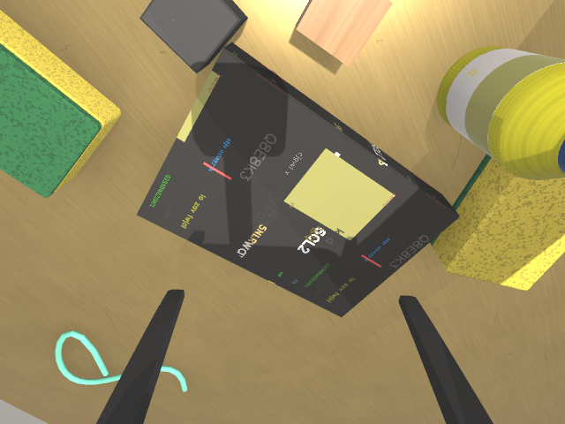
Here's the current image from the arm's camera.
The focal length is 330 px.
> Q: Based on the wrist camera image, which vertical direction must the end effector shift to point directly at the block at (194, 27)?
Up
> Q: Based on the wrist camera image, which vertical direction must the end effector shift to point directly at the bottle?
Up
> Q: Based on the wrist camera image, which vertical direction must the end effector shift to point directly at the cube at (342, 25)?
Up
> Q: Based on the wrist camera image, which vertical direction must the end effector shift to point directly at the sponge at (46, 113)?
Up
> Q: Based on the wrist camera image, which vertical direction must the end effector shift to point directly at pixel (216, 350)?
Down
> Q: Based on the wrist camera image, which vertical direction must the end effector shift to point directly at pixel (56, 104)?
Up
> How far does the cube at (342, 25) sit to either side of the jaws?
2.7 centimeters to the right
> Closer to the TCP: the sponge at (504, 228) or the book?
The book
